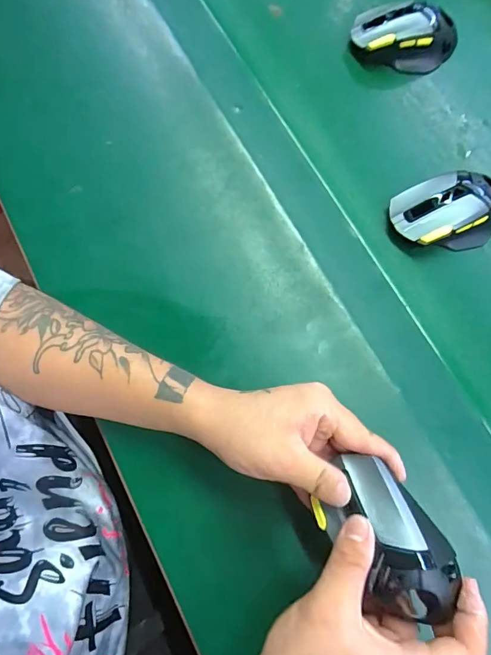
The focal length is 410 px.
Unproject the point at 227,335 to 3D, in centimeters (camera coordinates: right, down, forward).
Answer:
(-1.7, 0.8, 38.7)

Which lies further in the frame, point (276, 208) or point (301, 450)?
point (276, 208)

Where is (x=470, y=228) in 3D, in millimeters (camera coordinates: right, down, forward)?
(208, -91, 393)

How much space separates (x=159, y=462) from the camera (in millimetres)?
366

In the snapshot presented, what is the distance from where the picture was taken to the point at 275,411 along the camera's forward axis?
286mm

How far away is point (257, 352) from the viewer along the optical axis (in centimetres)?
38.2

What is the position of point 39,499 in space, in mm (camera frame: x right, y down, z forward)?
(-165, 138, 321)

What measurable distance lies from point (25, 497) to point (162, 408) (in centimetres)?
12.8

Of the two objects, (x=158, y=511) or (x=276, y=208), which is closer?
(x=158, y=511)

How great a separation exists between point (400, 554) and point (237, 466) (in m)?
0.118

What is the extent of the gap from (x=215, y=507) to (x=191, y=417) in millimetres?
117

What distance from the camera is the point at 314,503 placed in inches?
11.96

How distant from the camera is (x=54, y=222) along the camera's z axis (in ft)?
1.376

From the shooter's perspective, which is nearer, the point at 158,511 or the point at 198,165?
the point at 158,511

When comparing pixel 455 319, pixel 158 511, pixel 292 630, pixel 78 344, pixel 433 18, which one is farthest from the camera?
pixel 433 18

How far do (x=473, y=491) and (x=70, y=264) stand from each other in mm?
423

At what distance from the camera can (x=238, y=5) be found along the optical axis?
977 mm

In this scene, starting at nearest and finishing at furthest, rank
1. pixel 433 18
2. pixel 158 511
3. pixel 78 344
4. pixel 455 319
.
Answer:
pixel 78 344
pixel 158 511
pixel 455 319
pixel 433 18

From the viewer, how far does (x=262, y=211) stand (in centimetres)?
42.1

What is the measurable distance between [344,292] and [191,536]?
10.71 inches

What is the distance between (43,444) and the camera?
333 millimetres

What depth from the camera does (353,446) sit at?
0.976ft

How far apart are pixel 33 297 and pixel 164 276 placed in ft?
0.392
